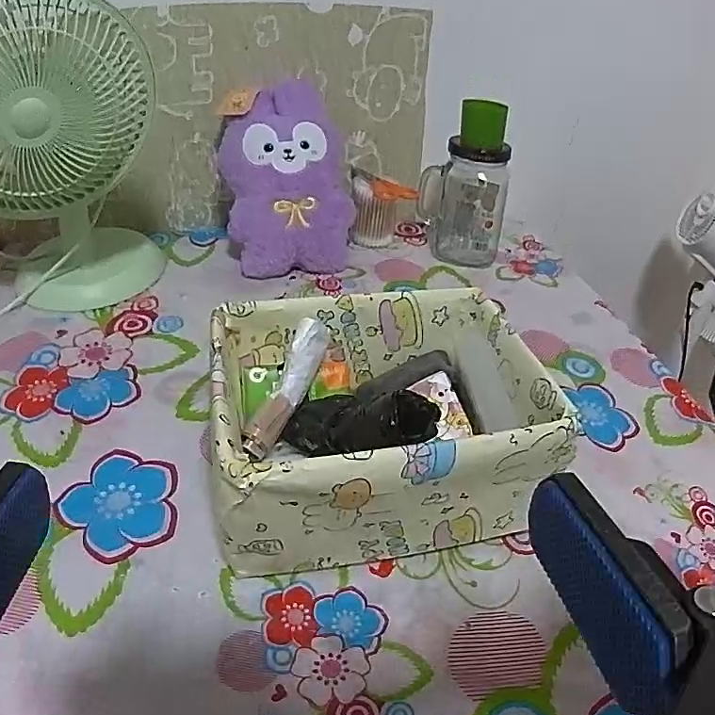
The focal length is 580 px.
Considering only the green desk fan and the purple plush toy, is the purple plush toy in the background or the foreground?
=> the background
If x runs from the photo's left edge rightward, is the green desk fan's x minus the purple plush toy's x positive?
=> no
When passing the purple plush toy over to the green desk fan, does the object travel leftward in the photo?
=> yes
